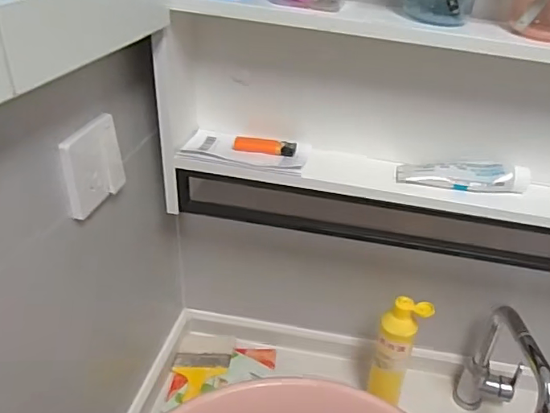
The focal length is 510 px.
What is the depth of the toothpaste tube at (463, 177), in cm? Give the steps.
Edge pixels: (395, 174), (530, 179)
True span ≈ 17.2 cm
Span in the image = √((530 - 395)² + (179 - 174)²) = 135 px
Distance from the camera = focal length · true span / span in the image = 510 · 17.2 / 135 = 65.0 cm
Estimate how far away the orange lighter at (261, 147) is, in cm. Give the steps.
Edge pixels: (232, 143), (296, 150)
True span ≈ 8.4 cm
Span in the image = √((296 - 232)² + (150 - 143)²) = 64 px
Distance from the camera = focal length · true span / span in the image = 510 · 8.4 / 64 = 66.9 cm
